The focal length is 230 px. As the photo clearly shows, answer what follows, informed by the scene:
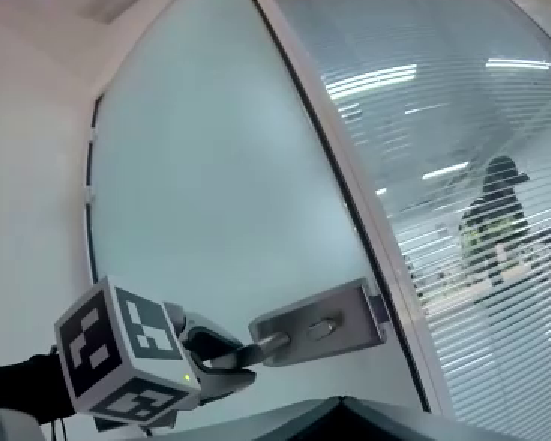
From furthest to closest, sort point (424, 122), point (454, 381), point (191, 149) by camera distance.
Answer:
point (191, 149) > point (424, 122) > point (454, 381)

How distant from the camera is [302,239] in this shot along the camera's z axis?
53.8 centimetres

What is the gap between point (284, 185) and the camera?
593mm

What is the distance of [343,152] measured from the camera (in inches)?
20.83

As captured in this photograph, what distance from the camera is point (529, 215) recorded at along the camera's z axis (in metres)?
0.343

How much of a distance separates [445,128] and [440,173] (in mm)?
137

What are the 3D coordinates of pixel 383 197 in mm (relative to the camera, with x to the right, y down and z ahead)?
(236, -61, 478)

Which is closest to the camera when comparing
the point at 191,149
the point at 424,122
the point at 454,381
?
the point at 454,381

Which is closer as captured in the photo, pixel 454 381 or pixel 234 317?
pixel 454 381

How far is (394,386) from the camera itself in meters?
0.366

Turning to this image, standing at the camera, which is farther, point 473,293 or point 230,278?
point 230,278

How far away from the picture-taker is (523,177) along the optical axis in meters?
0.372

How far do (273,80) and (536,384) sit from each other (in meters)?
1.135

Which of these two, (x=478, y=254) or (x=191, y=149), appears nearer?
(x=478, y=254)

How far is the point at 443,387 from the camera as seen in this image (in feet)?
0.980

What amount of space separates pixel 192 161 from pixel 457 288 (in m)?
0.790

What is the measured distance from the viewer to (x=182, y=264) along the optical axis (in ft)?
2.072

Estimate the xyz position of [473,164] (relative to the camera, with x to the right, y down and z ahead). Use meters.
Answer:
(0.460, -0.172, 0.428)

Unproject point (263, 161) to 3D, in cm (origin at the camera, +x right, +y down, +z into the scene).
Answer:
(-3.4, -15.7, 63.3)

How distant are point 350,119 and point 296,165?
0.596ft

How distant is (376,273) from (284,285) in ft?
0.709

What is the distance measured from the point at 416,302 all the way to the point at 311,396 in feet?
1.123

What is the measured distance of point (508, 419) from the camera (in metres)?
0.209
